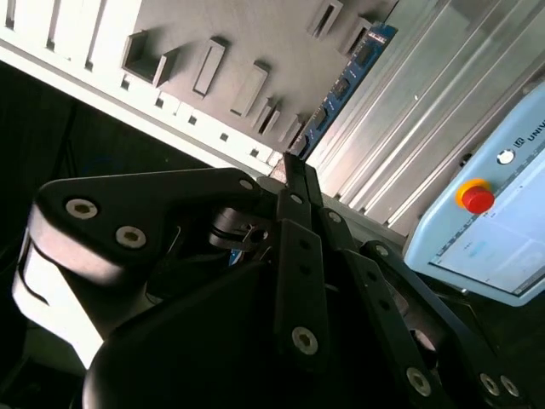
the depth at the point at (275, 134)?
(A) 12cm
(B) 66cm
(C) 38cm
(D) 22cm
(C)
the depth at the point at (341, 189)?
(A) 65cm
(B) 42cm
(B)
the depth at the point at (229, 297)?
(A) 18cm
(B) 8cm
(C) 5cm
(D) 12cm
(B)
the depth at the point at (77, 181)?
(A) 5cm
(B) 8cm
(B)
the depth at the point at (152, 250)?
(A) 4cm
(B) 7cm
(B)
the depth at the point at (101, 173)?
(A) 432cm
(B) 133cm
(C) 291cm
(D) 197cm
(B)
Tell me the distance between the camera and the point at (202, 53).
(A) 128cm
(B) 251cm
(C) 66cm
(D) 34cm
(D)
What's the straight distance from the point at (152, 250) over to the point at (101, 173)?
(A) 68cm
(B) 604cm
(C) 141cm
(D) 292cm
(C)
